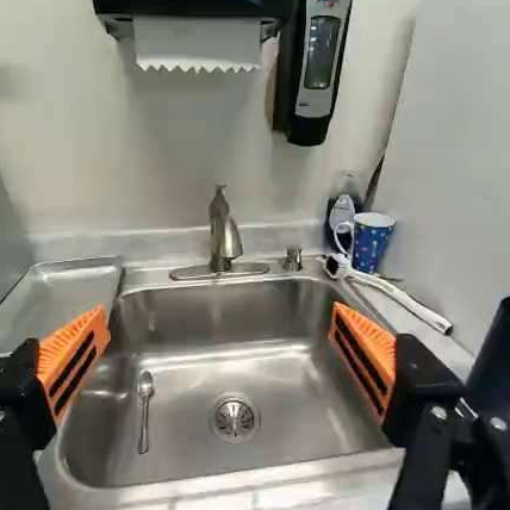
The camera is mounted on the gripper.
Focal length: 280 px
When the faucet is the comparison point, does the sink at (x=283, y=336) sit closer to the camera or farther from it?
farther
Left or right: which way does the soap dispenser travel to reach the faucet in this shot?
left
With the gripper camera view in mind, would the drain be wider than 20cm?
no
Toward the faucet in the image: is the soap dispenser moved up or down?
down
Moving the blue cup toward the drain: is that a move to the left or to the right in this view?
left
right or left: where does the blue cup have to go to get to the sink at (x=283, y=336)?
left
